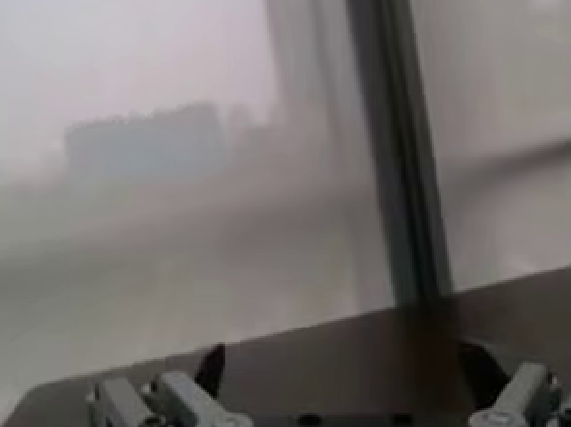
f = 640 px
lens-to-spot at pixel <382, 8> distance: 0.928 m.
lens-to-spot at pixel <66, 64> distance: 0.881 m.
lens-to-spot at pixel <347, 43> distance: 0.935 m.
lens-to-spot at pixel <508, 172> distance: 1.005 m.
